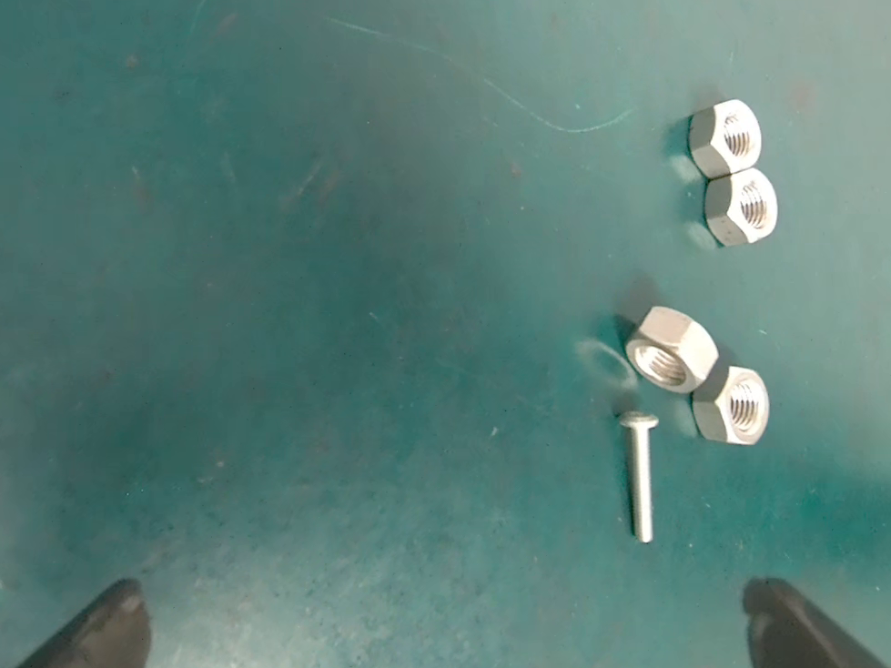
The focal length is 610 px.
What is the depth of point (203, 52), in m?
0.144
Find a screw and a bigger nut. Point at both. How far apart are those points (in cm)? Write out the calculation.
Screw: at (633, 420), depth ~ 18.9 cm
Bigger nut: at (670, 349), depth ~ 17.8 cm
Difference across the image ~ 2.3 cm
Depth difference = 18.9 - 17.8 = 1.1 cm
Total distance = sqrt(difference across the image**2 + depth difference**2) = sqrt(2.3**2 + 1.1**2) = 2.5 cm
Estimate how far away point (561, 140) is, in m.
0.191
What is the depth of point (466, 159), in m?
0.174
